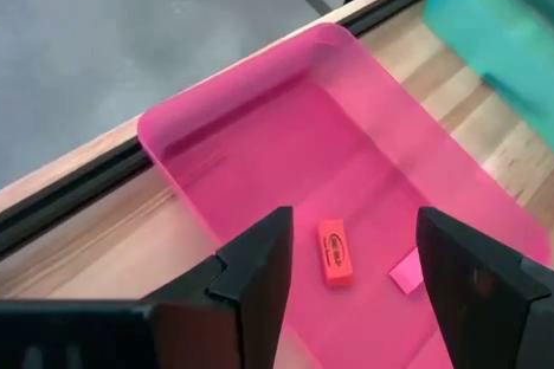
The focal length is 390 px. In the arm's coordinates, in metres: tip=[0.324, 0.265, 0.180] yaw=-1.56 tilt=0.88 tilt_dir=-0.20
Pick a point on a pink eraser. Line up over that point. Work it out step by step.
Pink eraser: at (407, 276)
Going straight down, the gripper lands at: (276, 314)
Offset right in the image ≈ 0.101 m
Offset up in the image ≈ 0.032 m
Image right, in the arm's axes = (cos(yaw), sin(yaw)) = (cos(-1.56), sin(-1.56)) = (0.011, -1.000)
Image up, in the arm's axes = (-sin(yaw), cos(yaw)) = (1.000, 0.011)
Move = offset right · image right + offset up · image up = 0.101 · (0.011, -1.000) + 0.032 · (1.000, 0.011) = (0.033, -0.101) m
New position = tip + move = (0.324, 0.265) + (0.033, -0.101) = (0.357, 0.164) m
Length of the move = √(0.033² + (-0.101)²) = 0.106 m
Lined up already (within 0.02 m)? 0.106 ≥ 0.02, so no
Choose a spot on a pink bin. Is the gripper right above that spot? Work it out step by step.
Pink bin: at (298, 131)
Going straight down, the gripper lands at: (276, 314)
Offset right in the image ≈ 0.009 m
Offset up in the image ≈ 0.153 m
Image right, in the arm's axes = (cos(yaw), sin(yaw)) = (cos(-1.56), sin(-1.56)) = (0.011, -1.000)
Image up, in the arm's axes = (-sin(yaw), cos(yaw)) = (1.000, 0.011)
Move = offset right · image right + offset up · image up = 0.009 · (0.011, -1.000) + 0.153 · (1.000, 0.011) = (0.153, -0.007) m
New position = tip + move = (0.324, 0.265) + (0.153, -0.007) = (0.477, 0.258) m
Length of the move = √(0.153² + (-0.007)²) = 0.153 m
Lined up (within 0.02 m)? 0.153 ≥ 0.02, so no
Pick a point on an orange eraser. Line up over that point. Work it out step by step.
Orange eraser: at (333, 244)
Going straight down, the gripper lands at: (276, 314)
Offset right in the image ≈ 0.041 m
Offset up in the image ≈ 0.053 m
Image right, in the arm's axes = (cos(yaw), sin(yaw)) = (cos(-1.56), sin(-1.56)) = (0.011, -1.000)
Image up, in the arm's axes = (-sin(yaw), cos(yaw)) = (1.000, 0.011)
Move = offset right · image right + offset up · image up = 0.041 · (0.011, -1.000) + 0.053 · (1.000, 0.011) = (0.053, -0.040) m
New position = tip + move = (0.324, 0.265) + (0.053, -0.040) = (0.377, 0.225) m
Length of the move = √(0.053² + (-0.040)²) = 0.066 m
Lined up already (within 0.02 m)? 0.066 ≥ 0.02, so no
